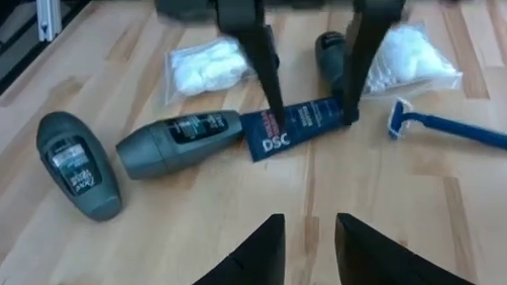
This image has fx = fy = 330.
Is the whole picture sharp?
No, the image is somewhat soft, and the dark shape at the top is especially blurry.
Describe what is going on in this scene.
Several toiletry items lie on a light wooden surface, including grey bottles, a dark blue tube marked DSC, a razor and clear bags of white contents. Dark gripper fingers show at the bottom edge, and another dark, blurry pair of fingers reaches in from the top.
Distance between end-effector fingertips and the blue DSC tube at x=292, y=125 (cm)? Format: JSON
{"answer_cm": 19}
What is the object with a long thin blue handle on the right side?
It is a razor.
